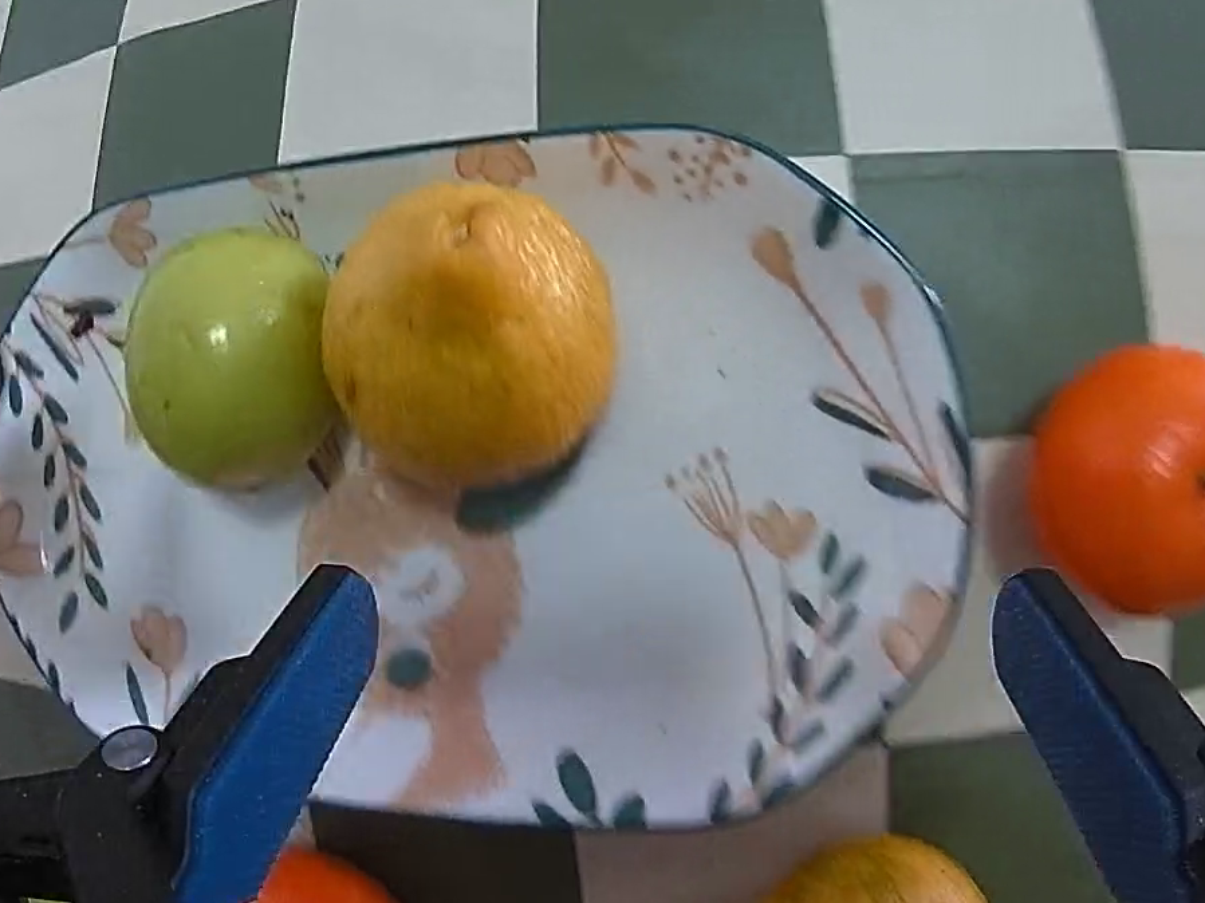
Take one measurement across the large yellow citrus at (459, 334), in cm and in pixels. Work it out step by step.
True size ≈ 5.6 cm
Edge pixels: (323, 334), (614, 334)
Size in pixels = 614 - 323 = 291 px
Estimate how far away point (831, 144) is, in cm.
20.3
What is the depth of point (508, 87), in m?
0.212
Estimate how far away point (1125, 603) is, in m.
0.154
